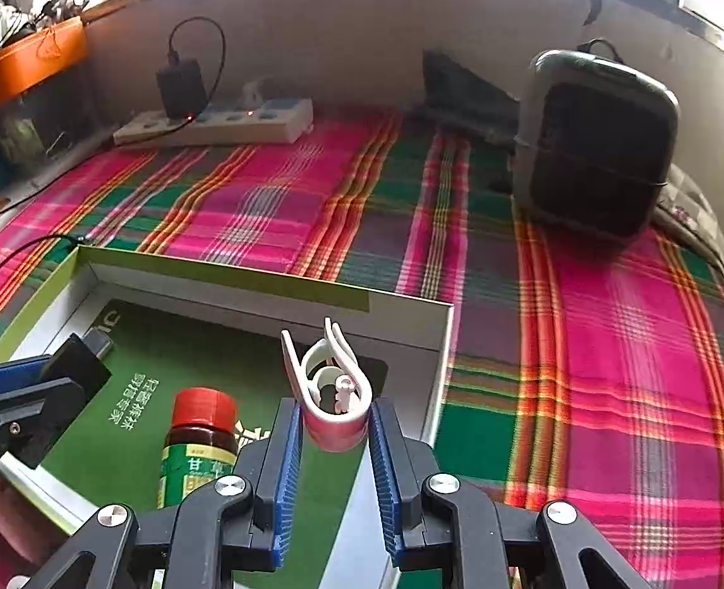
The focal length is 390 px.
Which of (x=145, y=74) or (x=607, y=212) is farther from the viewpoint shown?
(x=145, y=74)

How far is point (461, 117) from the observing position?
38.3cm

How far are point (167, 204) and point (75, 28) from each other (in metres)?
0.426

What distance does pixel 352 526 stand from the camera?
0.135 meters

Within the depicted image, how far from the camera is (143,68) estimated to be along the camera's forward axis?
44.1 centimetres

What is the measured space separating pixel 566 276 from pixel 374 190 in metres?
0.159

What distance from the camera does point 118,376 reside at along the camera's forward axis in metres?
0.182

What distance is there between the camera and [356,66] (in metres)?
0.398

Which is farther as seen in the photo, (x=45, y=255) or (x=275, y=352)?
(x=45, y=255)

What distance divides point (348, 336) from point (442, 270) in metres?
0.080

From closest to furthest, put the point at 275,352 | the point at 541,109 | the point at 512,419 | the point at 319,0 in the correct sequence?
the point at 512,419 < the point at 275,352 < the point at 541,109 < the point at 319,0

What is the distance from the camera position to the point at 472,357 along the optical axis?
194mm

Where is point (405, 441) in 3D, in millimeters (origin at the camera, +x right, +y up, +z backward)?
(12, -38, -96)

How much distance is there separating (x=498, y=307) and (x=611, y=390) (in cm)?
8.2

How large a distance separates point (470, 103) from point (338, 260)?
0.256 meters

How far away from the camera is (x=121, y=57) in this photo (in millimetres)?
430

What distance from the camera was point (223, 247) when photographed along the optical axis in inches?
10.09

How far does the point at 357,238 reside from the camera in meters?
0.260

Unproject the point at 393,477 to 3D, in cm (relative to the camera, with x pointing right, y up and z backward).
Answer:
(0.8, -4.1, -8.1)

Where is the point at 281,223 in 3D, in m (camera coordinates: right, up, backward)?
(-0.058, 0.051, -0.274)

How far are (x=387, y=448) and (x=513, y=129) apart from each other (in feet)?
1.190

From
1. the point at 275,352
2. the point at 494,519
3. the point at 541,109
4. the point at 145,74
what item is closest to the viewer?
the point at 494,519

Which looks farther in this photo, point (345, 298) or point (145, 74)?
point (145, 74)
